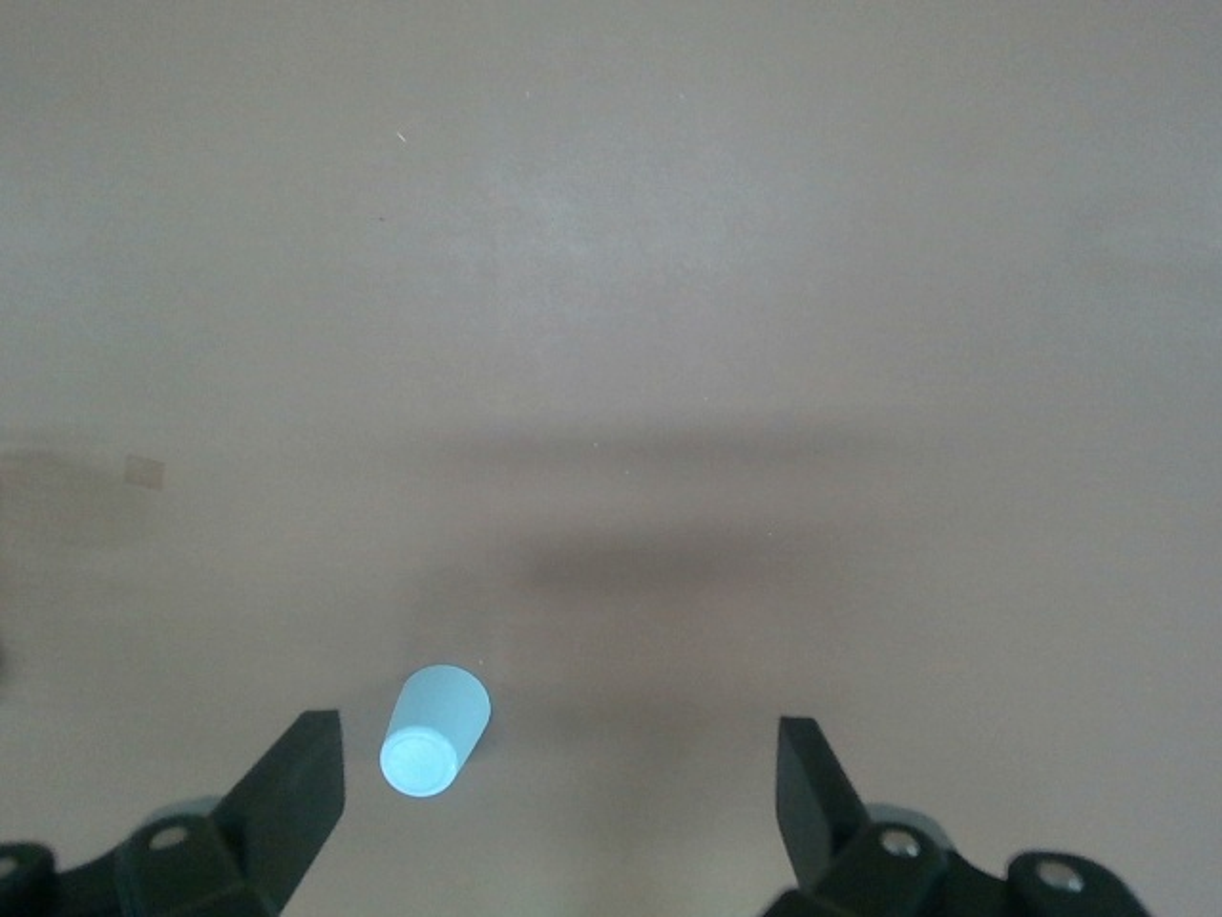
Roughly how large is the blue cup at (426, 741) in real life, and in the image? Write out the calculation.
True size: about 10.4 cm
Endpoints: (401, 793), (463, 668)
Size in pixels = sqrt((463 - 401)^2 + (793 - 668)^2) = 140 px
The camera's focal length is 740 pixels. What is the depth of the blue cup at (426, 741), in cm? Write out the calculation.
Depth = focal length * true size / size in pixels = 740 * 10.4 / 140 = 55.0 cm
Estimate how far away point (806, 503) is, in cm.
57.7
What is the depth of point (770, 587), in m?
0.59
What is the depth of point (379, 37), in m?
0.51
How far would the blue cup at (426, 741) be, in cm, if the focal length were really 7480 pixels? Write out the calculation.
Depth = focal length * true size / size in pixels = 7480 * 10.4 / 140 = 555.7 cm
